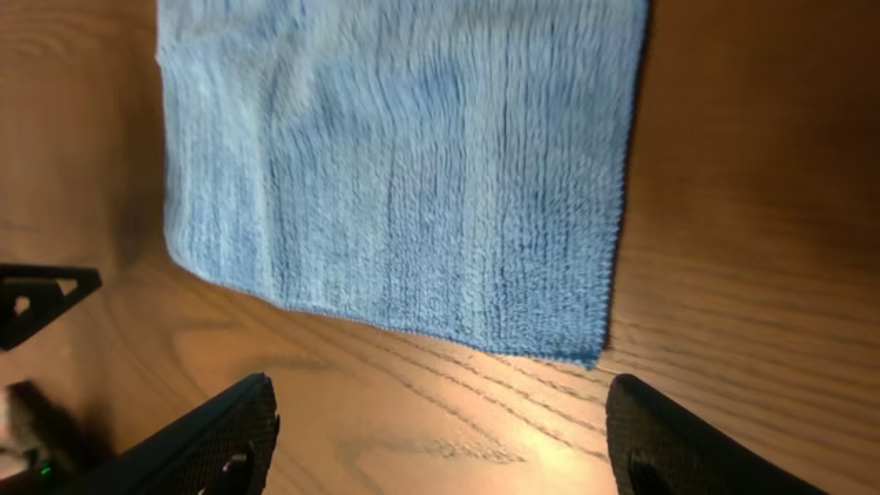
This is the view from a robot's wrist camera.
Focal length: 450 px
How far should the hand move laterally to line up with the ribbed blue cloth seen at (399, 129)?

Left 0.7 in

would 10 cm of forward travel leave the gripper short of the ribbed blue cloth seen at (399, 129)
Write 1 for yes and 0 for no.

1

